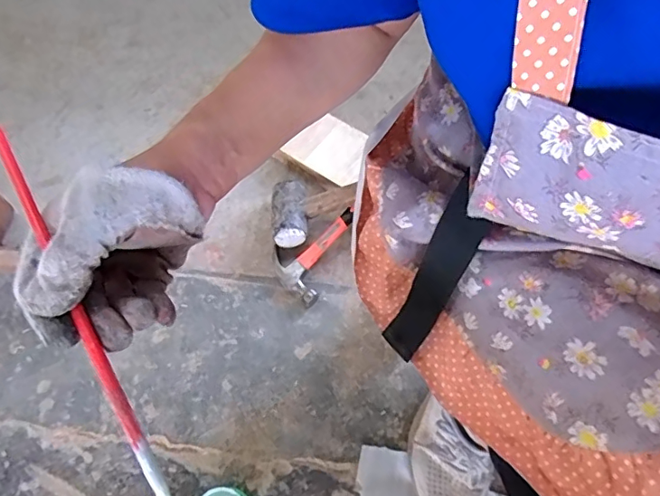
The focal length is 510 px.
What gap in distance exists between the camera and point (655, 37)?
20.3 centimetres

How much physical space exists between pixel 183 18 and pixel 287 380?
79.8cm

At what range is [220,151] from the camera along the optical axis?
12.40 inches

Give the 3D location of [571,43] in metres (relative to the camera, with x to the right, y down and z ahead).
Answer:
(0.097, -0.082, 0.200)

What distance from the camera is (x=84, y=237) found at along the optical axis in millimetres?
254

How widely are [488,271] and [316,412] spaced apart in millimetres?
421

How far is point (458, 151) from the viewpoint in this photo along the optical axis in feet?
1.242

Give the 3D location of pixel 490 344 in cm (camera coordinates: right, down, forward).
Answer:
(11.3, 6.7, 36.1)

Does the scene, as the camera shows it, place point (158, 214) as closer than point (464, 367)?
Yes

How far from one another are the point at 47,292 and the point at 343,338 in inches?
20.85

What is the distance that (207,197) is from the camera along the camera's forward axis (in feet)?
1.032

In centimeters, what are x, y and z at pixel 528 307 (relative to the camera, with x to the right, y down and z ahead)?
(13.1, 3.9, 33.7)

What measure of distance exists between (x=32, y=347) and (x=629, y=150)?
0.792m

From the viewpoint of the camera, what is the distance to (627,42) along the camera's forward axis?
0.210m

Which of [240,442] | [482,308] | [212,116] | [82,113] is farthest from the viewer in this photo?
[82,113]

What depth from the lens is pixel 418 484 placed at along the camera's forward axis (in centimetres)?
63.3

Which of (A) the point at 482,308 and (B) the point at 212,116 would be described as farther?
(A) the point at 482,308

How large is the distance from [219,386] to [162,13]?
0.814m

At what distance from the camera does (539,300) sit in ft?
1.088

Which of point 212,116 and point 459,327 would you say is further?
point 459,327

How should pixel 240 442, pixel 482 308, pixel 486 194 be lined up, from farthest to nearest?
pixel 240 442
pixel 482 308
pixel 486 194

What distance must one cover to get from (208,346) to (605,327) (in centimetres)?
56.6

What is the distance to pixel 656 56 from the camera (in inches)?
8.20
